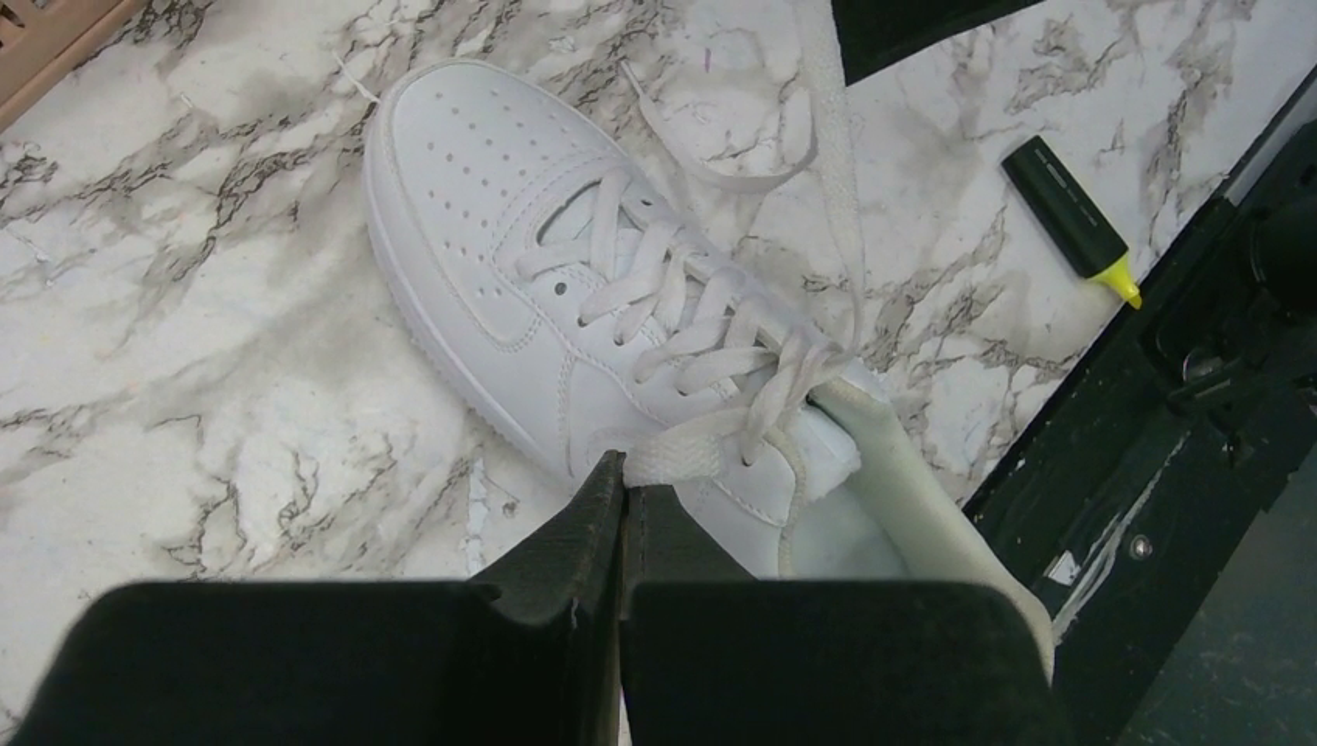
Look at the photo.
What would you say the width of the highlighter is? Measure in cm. 2.6cm or so.
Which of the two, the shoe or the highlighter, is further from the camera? That's the highlighter.
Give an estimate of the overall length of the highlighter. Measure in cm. Probably 10.1cm.
